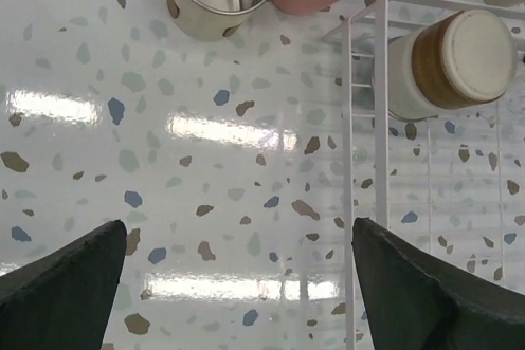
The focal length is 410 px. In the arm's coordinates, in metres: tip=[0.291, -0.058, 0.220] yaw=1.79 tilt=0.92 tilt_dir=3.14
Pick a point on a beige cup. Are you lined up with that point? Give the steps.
Beige cup: pixel (457, 63)
Spot straight below the gripper: (181, 197)
Offset right in the image ~ 0.171 m
Offset up in the image ~ 0.094 m
Image right, in the arm's axes = (cos(yaw), sin(yaw)) = (cos(1.79), sin(1.79)) = (-0.217, 0.976)
Image up, in the arm's axes = (-sin(yaw), cos(yaw)) = (-0.976, -0.217)
Move = offset right * image right + offset up * image up = 0.171 * (-0.217, 0.976) + 0.094 * (-0.976, -0.217) = (-0.129, 0.146) m
Target = tip + move = (0.291, -0.058) + (-0.129, 0.146) = (0.162, 0.088) m
Distance to move = sqrt((-0.129)**2 + 0.146**2) = 0.195 m
Lined up (within 0.02 m)? 0.195 >= 0.02, so no
